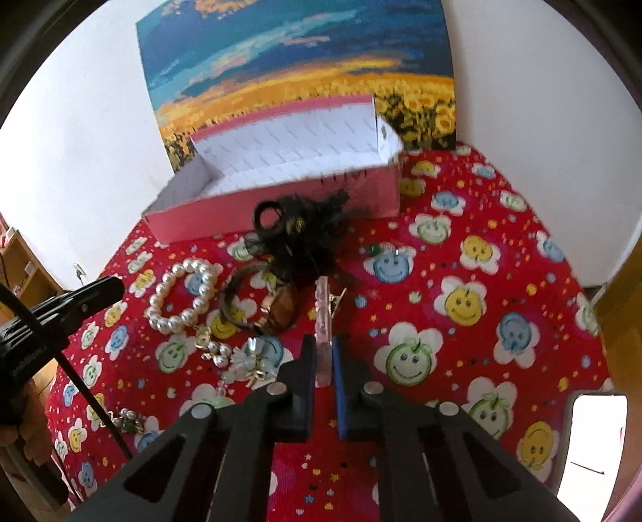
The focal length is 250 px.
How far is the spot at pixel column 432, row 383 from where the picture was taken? The depth is 4.5 inches.
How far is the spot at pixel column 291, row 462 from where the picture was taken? The depth is 3.9 inches.
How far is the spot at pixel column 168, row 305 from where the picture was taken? The depth is 7.5 inches.
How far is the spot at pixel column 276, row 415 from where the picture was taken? The depth is 2.7 inches.
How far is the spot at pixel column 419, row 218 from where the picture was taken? The depth is 7.9 inches.
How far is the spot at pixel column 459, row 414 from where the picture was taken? The depth is 2.4 inches.
